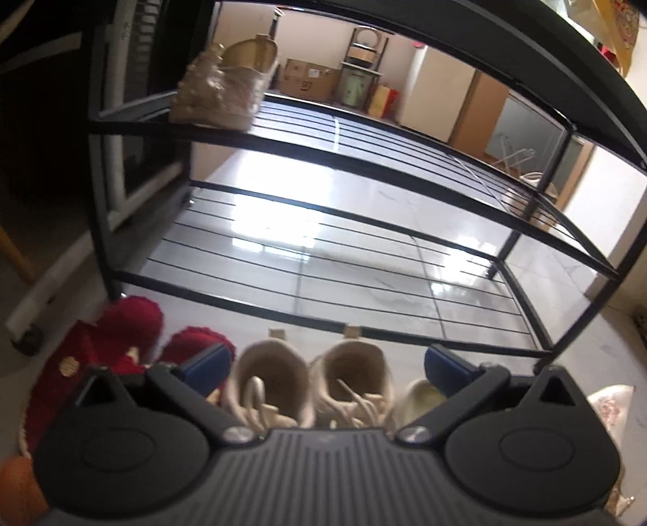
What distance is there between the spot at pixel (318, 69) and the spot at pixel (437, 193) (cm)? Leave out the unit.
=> 250
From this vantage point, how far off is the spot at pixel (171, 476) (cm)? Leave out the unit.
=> 4
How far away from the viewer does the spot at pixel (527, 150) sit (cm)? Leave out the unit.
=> 211
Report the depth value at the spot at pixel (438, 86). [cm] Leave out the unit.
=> 201
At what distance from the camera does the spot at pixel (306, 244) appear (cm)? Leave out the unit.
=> 58
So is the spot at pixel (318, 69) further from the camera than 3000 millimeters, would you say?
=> no
